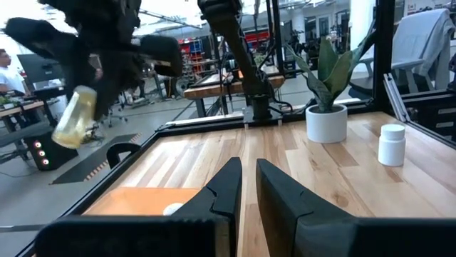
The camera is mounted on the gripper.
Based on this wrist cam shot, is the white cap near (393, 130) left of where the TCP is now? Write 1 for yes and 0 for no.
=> 0
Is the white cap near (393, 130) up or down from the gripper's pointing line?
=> down
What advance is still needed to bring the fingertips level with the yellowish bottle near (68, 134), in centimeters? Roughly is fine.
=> 12 centimeters
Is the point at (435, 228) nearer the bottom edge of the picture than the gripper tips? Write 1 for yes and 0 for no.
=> 1
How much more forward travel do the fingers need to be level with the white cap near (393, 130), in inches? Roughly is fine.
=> 11 inches
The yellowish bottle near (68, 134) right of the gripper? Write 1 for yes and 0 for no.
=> 0
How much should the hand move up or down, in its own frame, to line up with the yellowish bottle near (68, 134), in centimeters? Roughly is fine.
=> down by 3 centimeters
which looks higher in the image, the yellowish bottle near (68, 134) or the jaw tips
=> the yellowish bottle near (68, 134)
